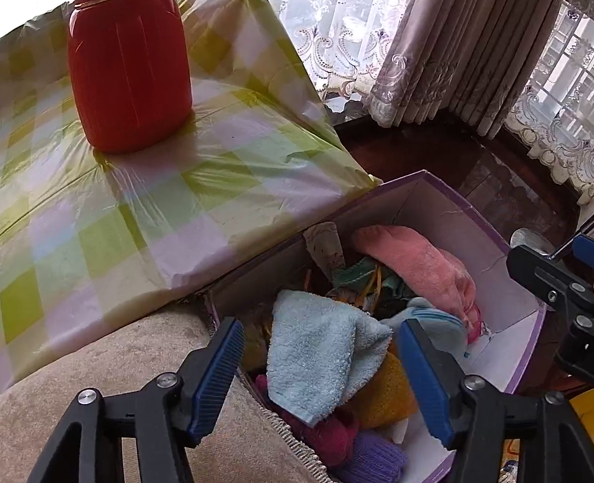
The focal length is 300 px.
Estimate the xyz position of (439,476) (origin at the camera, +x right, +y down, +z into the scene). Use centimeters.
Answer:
(10.8, 18.7, 15.9)

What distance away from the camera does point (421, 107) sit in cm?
120.9

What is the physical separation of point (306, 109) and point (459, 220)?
235 mm

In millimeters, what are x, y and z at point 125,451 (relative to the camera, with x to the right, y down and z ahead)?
(-81, 95, 94)

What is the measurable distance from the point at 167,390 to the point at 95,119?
0.914 feet

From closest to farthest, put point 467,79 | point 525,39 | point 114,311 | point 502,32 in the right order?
point 114,311 < point 525,39 < point 502,32 < point 467,79

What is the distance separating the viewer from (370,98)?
47.19 inches

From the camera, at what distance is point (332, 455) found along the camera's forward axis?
181mm

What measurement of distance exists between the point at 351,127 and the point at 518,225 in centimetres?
107.0

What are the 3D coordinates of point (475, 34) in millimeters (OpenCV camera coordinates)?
(828, -1001, 965)

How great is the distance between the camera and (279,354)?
0.646 feet

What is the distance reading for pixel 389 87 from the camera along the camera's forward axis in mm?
1082

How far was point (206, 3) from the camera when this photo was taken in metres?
0.302

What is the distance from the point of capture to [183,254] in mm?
215

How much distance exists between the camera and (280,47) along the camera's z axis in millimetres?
295

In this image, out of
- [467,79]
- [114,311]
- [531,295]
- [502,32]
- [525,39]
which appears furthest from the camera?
[467,79]

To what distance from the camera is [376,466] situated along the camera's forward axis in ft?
0.610

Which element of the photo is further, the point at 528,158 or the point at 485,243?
the point at 528,158

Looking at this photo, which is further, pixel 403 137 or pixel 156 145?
pixel 403 137

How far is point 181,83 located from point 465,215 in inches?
14.33

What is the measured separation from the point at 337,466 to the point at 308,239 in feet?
0.687

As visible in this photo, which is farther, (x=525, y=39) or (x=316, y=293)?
(x=525, y=39)

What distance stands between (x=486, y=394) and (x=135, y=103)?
278 mm
